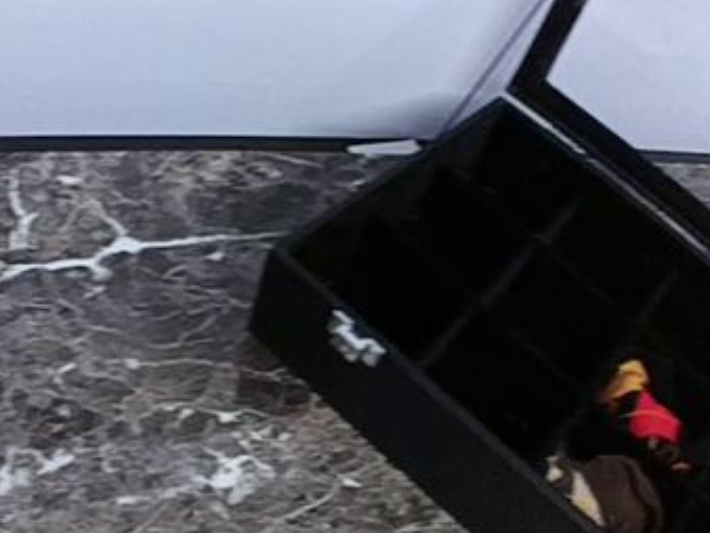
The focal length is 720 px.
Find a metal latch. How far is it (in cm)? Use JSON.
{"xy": [356, 347], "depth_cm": 34.3}
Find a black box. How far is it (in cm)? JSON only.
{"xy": [463, 309], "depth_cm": 40.9}
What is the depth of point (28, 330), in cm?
38.6
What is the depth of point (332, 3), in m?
0.473
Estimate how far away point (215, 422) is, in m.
0.378
